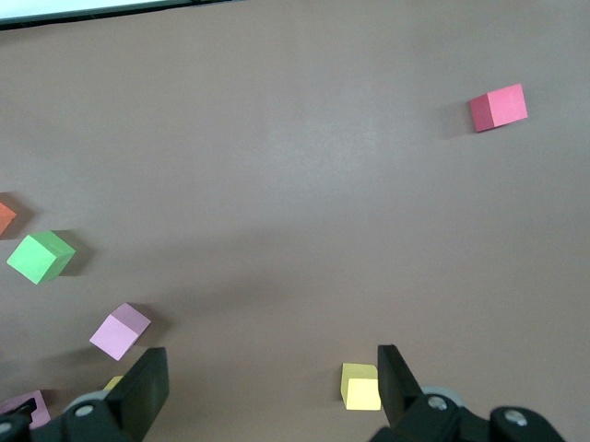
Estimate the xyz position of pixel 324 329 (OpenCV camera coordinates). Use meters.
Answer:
(0.051, 0.204, 0.680)

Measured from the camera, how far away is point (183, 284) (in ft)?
2.17

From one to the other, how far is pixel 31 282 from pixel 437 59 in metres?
0.85

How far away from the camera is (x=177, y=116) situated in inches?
24.92

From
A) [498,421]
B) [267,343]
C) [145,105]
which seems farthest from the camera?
[267,343]

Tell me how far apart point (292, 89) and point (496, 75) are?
1.237ft

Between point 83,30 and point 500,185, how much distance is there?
80.1 centimetres

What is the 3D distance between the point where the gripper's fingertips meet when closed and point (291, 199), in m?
0.50

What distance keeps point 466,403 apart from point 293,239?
1.584 feet

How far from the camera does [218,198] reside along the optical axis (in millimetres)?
649

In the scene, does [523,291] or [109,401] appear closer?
[109,401]

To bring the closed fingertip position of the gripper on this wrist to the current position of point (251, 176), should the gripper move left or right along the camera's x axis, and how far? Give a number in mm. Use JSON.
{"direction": "left", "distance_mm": 73}

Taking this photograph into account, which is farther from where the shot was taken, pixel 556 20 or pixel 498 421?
pixel 556 20

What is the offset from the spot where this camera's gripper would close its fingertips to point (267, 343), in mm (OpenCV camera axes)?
(-45, 172, 513)

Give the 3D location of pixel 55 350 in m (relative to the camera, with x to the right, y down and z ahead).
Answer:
(-0.450, 0.239, 0.659)

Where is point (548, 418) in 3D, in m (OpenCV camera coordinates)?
(0.512, 0.399, 0.719)

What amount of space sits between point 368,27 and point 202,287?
0.56 meters

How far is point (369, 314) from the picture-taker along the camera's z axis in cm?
68.2

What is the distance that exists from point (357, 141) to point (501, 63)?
0.995 feet

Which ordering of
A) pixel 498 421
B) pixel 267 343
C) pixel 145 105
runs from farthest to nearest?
pixel 267 343 → pixel 145 105 → pixel 498 421

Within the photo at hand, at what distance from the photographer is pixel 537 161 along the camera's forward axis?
0.67m

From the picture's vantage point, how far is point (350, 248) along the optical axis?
669mm

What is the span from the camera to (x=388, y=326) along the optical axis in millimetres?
686

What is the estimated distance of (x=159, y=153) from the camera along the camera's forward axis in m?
0.64

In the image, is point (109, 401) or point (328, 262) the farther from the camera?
point (328, 262)

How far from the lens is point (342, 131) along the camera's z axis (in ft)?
2.13

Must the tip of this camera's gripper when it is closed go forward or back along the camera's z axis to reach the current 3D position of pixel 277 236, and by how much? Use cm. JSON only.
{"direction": "forward", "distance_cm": 49.6}
